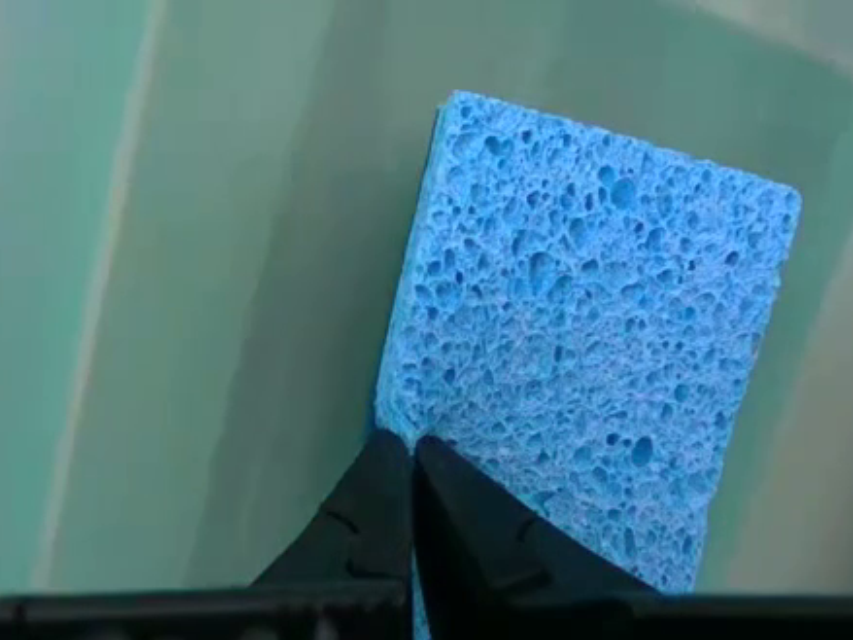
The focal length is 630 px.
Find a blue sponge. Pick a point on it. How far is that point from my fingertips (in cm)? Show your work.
Where the fingertips would meet: pixel (417, 463), depth ≈ 11.0 cm
Blue sponge: pixel (597, 249), depth ≈ 10.4 cm
Ahead = object depth - fingertip depth = 10.4 - 11.0 = -0.6 cm
Right of the fingertips ≈ 2.9 cm
Down from the fingertips ≈ -3.6 cm
Distance = √(ahead² + right² + down²) = √((-0.6)² + 2.9² + (-3.6)²) = 4.7 cm
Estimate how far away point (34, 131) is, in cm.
10.4
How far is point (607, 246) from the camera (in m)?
0.104
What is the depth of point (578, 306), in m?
0.105
